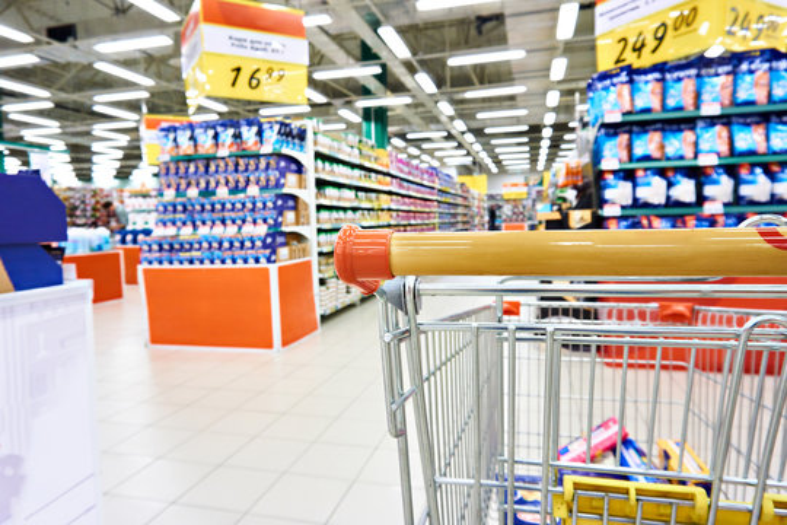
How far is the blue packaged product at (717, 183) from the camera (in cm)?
382.4
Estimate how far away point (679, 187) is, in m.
3.90
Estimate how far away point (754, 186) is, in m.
3.75
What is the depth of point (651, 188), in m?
3.94
